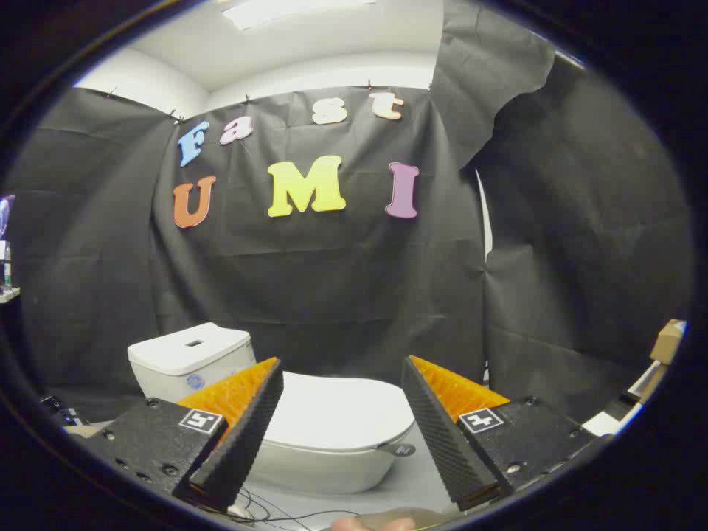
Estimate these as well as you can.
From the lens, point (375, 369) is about 1180 millimetres away.
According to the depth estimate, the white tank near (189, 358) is 400 millimetres from the camera.
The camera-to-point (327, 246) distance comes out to 1117 millimetres.
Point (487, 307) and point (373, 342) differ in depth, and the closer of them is point (487, 307).
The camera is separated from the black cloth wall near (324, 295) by 1150 millimetres.
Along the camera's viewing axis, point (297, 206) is 1102 millimetres out.
